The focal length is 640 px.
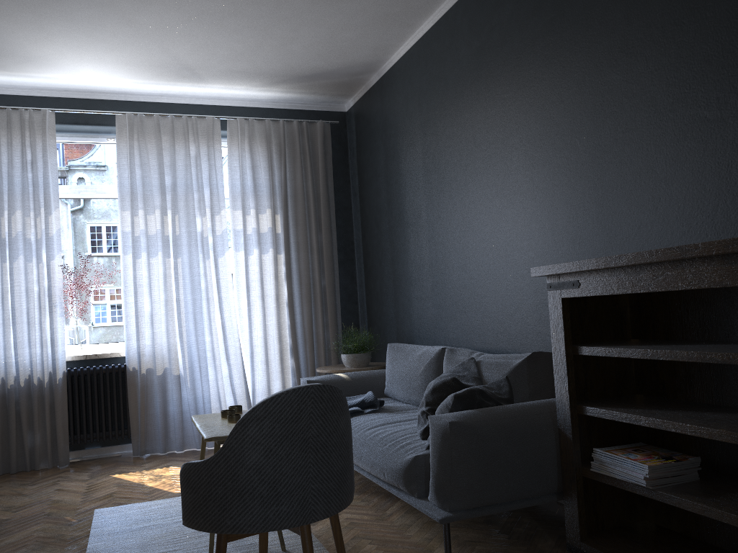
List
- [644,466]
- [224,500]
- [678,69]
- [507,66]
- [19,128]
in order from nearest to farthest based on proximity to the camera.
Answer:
[224,500], [644,466], [678,69], [507,66], [19,128]

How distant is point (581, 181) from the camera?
9.88ft

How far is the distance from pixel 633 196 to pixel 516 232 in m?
0.88

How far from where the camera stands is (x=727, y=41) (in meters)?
2.26

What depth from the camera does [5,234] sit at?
15.9ft

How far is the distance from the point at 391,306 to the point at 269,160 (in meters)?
1.69

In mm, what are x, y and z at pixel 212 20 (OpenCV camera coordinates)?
(-1020, -1742, 4179)

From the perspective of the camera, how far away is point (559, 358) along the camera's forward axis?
2.55m

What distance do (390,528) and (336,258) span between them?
313cm

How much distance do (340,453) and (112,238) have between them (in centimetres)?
404

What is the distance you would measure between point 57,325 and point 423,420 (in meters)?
3.27

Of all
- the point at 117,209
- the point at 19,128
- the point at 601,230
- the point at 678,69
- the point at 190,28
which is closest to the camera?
the point at 678,69

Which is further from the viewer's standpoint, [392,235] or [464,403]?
[392,235]

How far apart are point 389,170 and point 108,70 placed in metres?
2.29

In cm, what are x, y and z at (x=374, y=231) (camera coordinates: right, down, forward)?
(5, -48, 555)

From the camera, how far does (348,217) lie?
237 inches

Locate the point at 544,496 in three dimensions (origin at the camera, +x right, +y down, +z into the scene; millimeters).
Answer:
(728, 871, 2652)

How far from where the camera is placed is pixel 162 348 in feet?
17.1

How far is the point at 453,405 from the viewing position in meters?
2.71

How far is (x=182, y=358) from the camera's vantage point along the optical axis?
521 cm

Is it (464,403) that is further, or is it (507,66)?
(507,66)

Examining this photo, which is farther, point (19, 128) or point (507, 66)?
point (19, 128)

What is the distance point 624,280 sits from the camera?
2.19 meters
